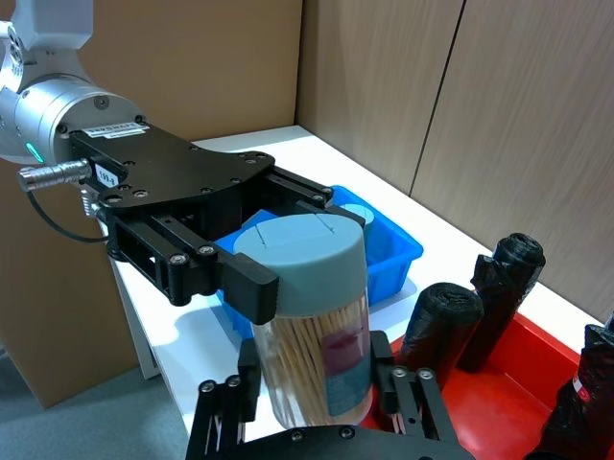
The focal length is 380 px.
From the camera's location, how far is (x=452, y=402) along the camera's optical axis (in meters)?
0.38

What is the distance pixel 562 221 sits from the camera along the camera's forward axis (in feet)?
1.63

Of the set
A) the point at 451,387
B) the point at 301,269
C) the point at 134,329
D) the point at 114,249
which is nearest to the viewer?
the point at 301,269

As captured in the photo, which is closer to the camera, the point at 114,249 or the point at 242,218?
the point at 114,249

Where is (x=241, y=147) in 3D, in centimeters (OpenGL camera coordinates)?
(-13.7, 18.0, -81.3)

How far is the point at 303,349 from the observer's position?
0.417 ft

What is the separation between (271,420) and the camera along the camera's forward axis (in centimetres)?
34.6

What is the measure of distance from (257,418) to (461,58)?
0.54 m

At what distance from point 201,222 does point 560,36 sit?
498 mm

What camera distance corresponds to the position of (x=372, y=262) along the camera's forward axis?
52.8 cm

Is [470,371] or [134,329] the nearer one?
[470,371]

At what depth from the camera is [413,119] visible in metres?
0.65

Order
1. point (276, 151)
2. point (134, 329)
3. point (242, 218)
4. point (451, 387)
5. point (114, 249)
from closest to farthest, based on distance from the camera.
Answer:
point (114, 249) < point (242, 218) < point (451, 387) < point (276, 151) < point (134, 329)

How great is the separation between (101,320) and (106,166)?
86.0 centimetres

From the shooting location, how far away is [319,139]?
87.7 cm

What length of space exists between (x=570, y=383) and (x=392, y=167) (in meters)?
0.48

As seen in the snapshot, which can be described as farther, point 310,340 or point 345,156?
point 345,156

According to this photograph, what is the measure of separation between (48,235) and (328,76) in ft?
2.10

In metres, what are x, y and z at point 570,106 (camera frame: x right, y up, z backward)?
(0.321, 0.150, -0.452)

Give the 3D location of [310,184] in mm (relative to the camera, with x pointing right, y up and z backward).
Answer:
(3, 22, -182)

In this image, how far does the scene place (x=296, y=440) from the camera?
4.36 inches

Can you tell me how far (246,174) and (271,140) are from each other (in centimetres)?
70.2

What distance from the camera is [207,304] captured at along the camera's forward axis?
1.470ft
